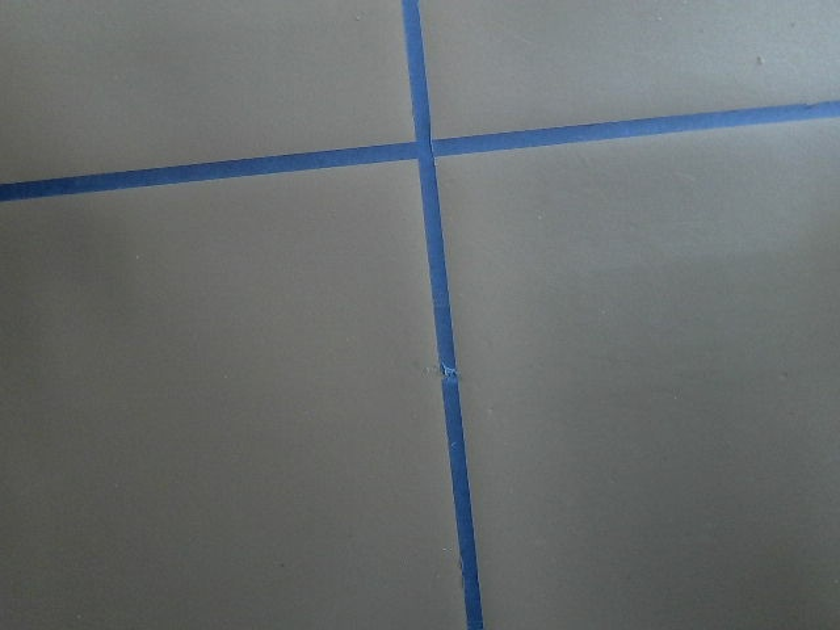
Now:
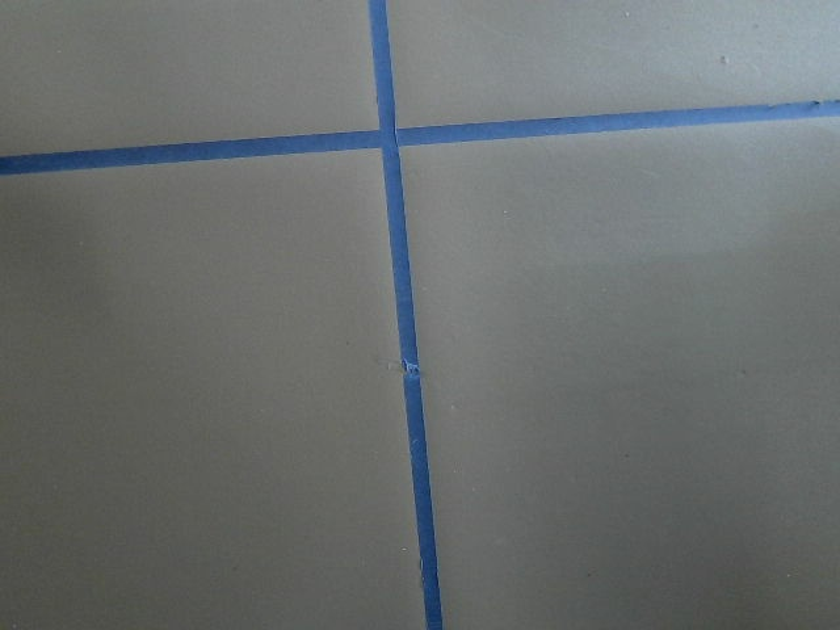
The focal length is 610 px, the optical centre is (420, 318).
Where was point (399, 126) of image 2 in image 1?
[435, 137]
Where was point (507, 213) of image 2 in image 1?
[541, 219]
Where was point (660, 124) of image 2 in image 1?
[695, 126]
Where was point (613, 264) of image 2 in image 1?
[649, 267]
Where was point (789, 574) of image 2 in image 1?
[837, 579]
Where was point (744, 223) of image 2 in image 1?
[784, 224]
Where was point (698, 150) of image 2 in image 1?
[735, 151]
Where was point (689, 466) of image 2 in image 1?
[731, 469]
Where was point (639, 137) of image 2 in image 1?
[674, 140]
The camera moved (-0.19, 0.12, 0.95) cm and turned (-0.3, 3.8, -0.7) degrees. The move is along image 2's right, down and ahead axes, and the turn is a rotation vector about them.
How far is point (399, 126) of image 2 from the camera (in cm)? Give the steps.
In image 1: (435, 137)
Lens distortion: small
Corrected for the turn = (435, 137) rotated by (0.3, -3.8, 0.7) degrees = (397, 133)
Parallax in y = 133 - 126 = 7 px, too small to triangulate
Depth ~ 35.2 cm
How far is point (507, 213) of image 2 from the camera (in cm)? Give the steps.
In image 1: (541, 219)
Lens distortion: small
Corrected for the turn = (541, 219) rotated by (0.3, -3.8, 0.7) degrees = (501, 218)
Parallax in x = 501 - 507 = -6 px, too small to triangulate
Depth ~ 36.1 cm
